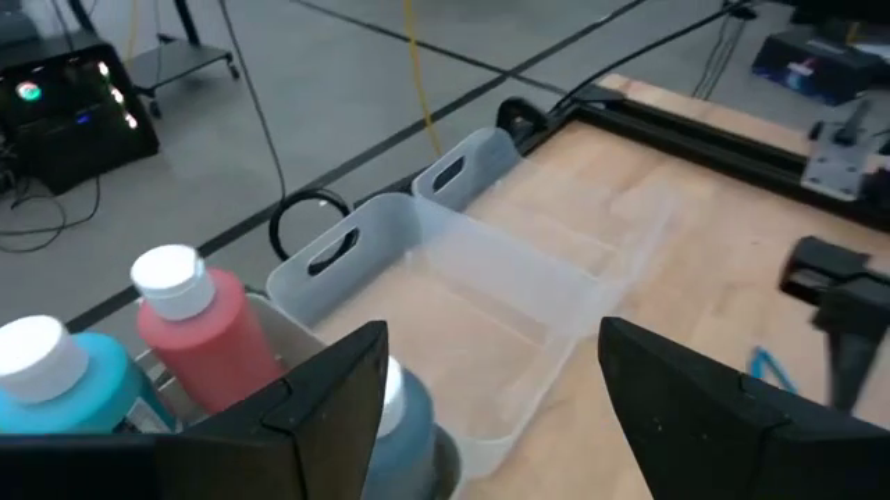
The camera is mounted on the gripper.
If this photo were printed on thin paper and viewed through the back against a light, would the red bottle seen at x=196, y=320 appear to the right or left of the white cap seen at x=45, y=361? left
Tapping the white cap seen at x=45, y=361 on its right side as the camera sees it: will that move the white cap seen at x=45, y=361 away from the red bottle seen at x=196, y=320? yes
